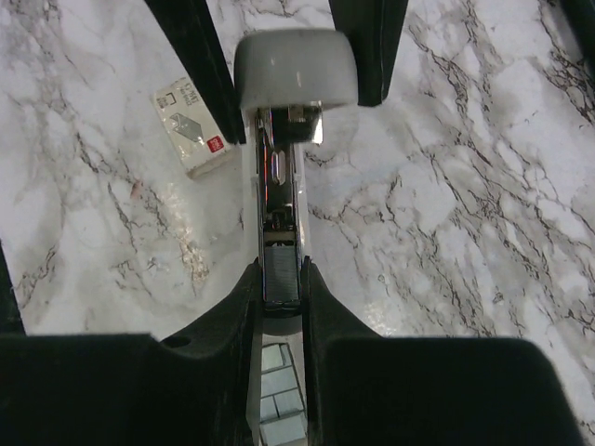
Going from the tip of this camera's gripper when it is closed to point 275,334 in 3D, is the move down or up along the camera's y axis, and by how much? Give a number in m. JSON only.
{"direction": "down", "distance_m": 0.023}

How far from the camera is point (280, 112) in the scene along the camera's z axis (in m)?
0.09

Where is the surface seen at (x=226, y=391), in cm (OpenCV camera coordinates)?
(-1.3, 2.8, 6.2)

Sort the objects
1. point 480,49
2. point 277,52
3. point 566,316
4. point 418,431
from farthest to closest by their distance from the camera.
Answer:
point 480,49
point 566,316
point 277,52
point 418,431

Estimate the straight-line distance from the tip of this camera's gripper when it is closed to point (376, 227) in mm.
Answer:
91

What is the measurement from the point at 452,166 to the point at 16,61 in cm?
29.3

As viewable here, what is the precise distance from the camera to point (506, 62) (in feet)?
0.76

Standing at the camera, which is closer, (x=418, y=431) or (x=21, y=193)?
(x=418, y=431)

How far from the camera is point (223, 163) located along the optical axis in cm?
22.9

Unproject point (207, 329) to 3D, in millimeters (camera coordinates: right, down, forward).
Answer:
(-21, 24, 84)

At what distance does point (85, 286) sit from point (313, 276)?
167 mm

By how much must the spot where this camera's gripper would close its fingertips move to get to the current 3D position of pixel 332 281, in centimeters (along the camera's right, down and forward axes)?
(2.5, 1.4, 7.0)

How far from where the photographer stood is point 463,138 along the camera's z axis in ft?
0.74

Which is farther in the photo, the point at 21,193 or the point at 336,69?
the point at 21,193

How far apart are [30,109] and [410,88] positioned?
24.8 centimetres

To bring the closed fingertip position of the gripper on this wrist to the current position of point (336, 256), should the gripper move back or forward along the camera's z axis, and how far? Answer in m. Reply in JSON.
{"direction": "forward", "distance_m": 0.071}

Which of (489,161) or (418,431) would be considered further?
(489,161)

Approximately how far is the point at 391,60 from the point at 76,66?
241mm

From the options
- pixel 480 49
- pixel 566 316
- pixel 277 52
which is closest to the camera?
pixel 277 52

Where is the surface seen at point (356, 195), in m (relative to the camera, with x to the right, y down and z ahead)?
(0.035, -0.018, 0.224)

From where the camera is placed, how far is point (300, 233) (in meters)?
0.15

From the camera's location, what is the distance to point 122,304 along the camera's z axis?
8.67 inches

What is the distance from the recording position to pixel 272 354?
206 mm

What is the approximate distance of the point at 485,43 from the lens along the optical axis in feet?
0.77

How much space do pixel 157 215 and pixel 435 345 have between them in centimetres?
21.8

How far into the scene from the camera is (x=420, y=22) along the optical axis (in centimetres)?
23.6
